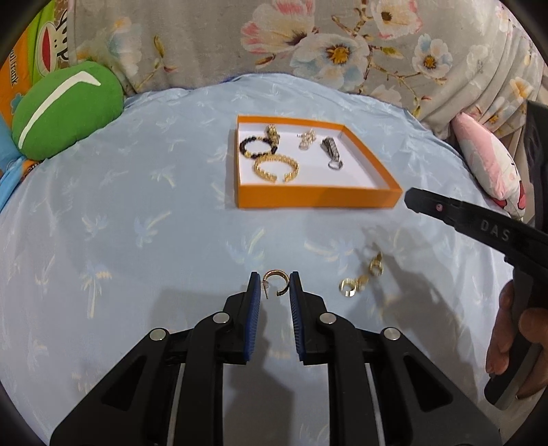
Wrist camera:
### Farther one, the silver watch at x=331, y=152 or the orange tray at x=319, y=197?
The silver watch is further away.

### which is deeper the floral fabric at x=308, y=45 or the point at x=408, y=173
It's the floral fabric at x=308, y=45.

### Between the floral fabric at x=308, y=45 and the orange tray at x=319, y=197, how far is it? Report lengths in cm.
They're about 46.9 cm apart.

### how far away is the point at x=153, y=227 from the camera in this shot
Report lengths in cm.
Approximately 18.7 cm.

